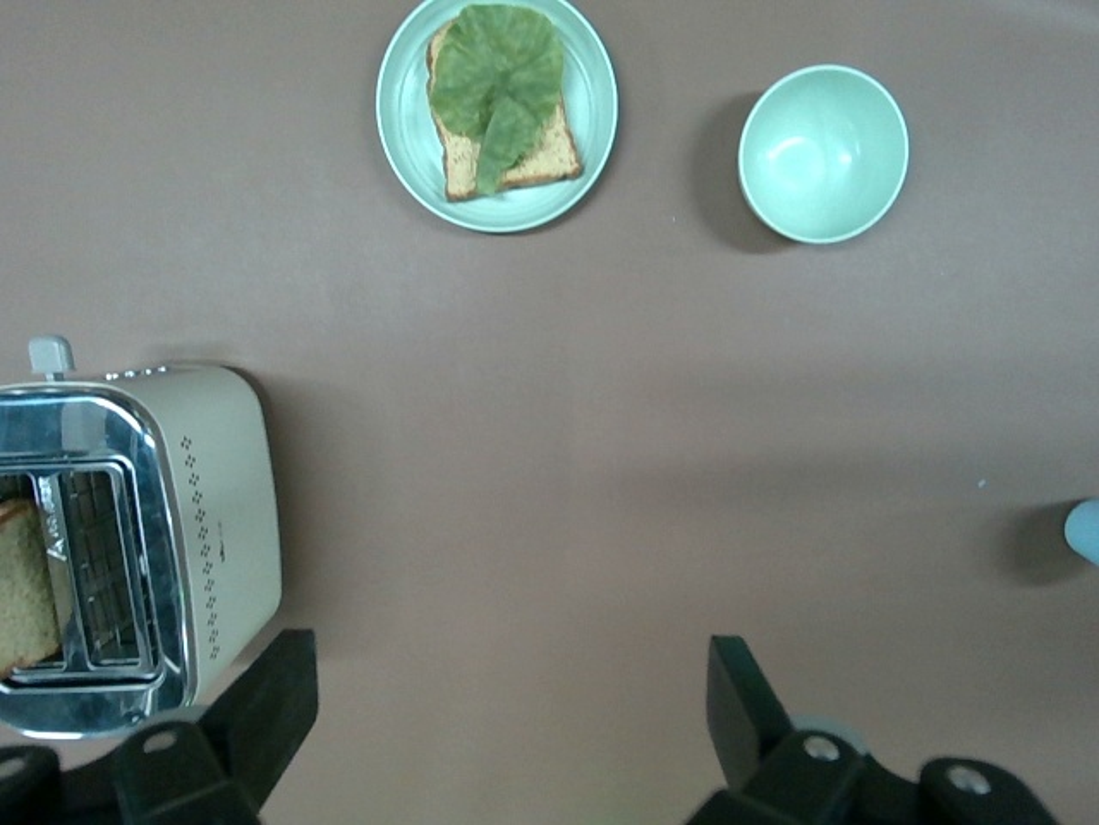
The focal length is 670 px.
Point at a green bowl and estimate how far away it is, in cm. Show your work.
Location: (826, 136)
Edges: (823, 66), (823, 243)
Size in pixels = 243 - 66 = 177 px
Actual size ≈ 13.5 cm
Depth = focal length · actual size / size in pixels = 670 · 13.5 / 177 = 51.1 cm
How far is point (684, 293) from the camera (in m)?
0.592
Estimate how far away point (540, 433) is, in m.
0.612
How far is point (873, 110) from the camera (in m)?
0.530
